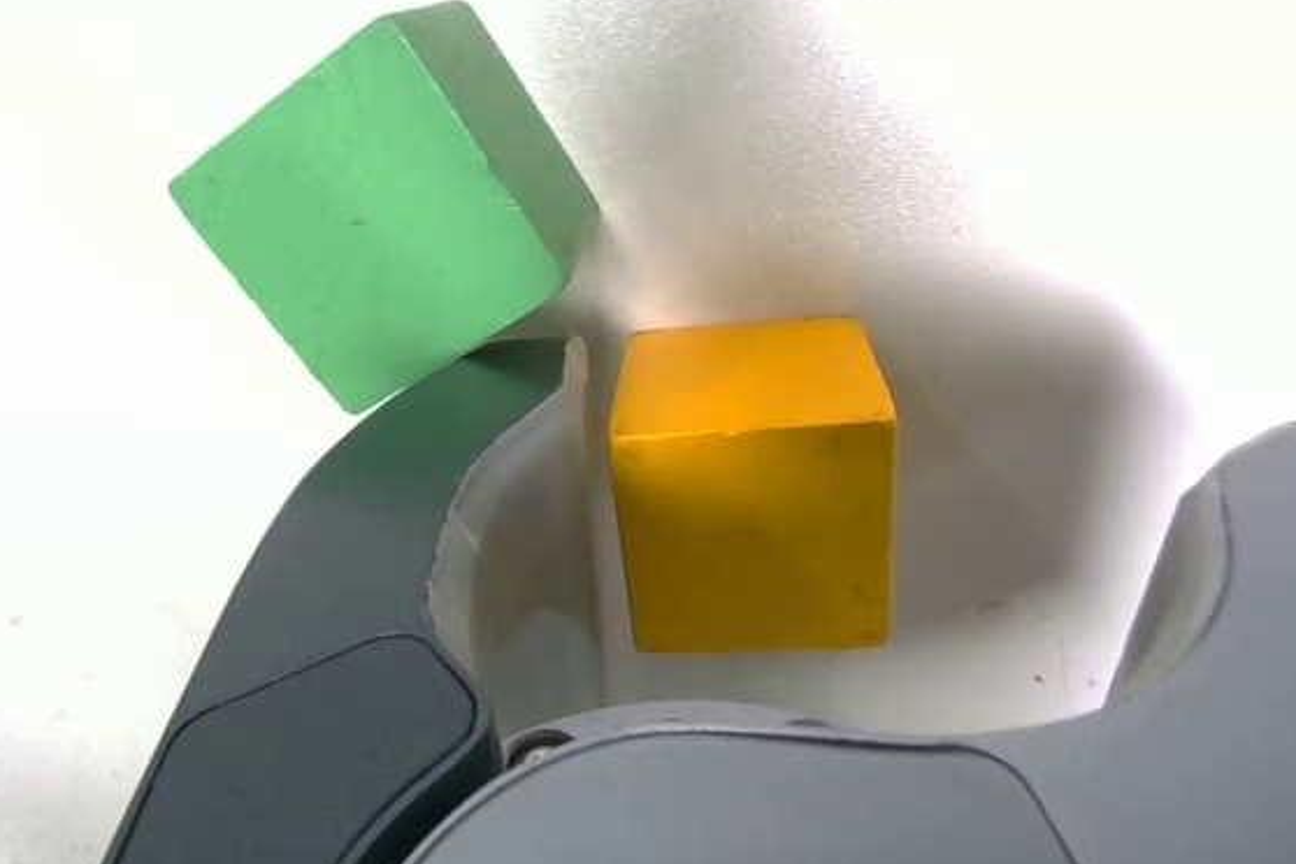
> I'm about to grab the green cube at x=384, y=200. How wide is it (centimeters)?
5.3 centimeters
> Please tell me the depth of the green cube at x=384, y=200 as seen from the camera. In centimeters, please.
11.7 centimeters
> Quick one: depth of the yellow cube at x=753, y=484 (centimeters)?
12.3 centimeters
